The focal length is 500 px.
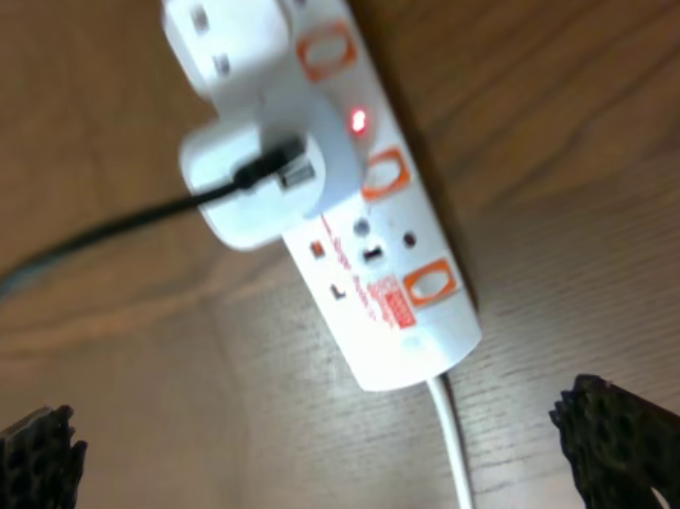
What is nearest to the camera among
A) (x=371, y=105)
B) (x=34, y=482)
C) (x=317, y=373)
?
(x=34, y=482)

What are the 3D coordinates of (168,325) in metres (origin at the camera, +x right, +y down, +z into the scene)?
(-0.102, 0.042, 0.285)

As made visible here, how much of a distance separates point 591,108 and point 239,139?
0.474 ft

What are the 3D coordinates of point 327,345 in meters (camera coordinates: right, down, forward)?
(-0.007, 0.050, 0.273)

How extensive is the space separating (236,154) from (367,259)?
77 mm

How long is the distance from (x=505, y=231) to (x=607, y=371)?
90 mm

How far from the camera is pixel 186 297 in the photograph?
0.904 ft

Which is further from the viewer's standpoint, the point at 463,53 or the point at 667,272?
the point at 667,272

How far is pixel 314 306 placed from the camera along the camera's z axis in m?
0.265

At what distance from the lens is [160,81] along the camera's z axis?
9.05 inches

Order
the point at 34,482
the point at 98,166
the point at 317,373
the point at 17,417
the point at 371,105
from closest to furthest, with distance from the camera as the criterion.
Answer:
1. the point at 34,482
2. the point at 371,105
3. the point at 98,166
4. the point at 317,373
5. the point at 17,417

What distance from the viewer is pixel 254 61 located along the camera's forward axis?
0.191m

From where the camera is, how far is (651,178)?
218 mm

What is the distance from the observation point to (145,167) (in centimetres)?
24.8

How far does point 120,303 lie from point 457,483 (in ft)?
0.723

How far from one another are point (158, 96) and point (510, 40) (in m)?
0.159

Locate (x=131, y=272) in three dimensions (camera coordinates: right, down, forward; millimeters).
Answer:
(-120, 11, 275)

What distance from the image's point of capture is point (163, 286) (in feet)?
0.903

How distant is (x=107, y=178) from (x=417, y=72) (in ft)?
0.547

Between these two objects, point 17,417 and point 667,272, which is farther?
point 17,417

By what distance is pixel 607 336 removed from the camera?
247 millimetres

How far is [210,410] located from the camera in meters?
0.305

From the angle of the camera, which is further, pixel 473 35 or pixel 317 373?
pixel 317 373
